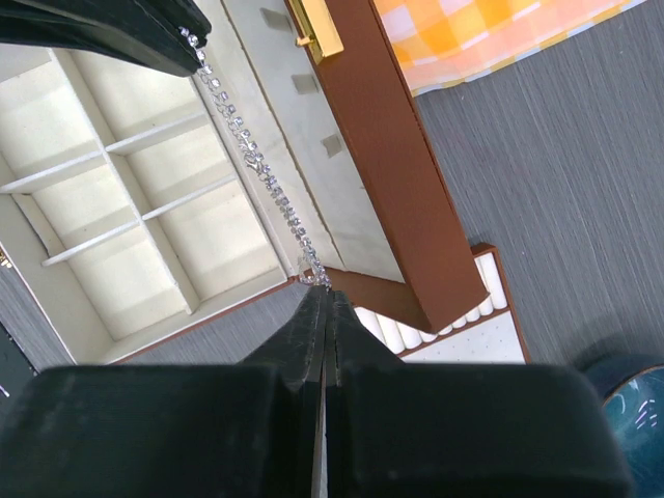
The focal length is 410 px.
Can you tell me whether the spot at (556,263) or the spot at (463,70) is closer to the camera?
the spot at (463,70)
How far apart, point to point, are the spot at (336,344) and the spot at (556,263)?
about 37.0 cm
Length of the straight line joining the spot at (606,342) and the spot at (463,70)?
about 31.0 cm
Depth-wise, the spot at (606,342) or the spot at (336,344): which comes first?
the spot at (336,344)
Quick one: depth of the spot at (531,105)?
about 36.2 cm
Measure how far the spot at (531,105) and the spot at (321,214) are from each other.
about 24.4 cm
Please identify which of the spot at (321,214) and the spot at (624,83) is nearest the camera.
the spot at (321,214)
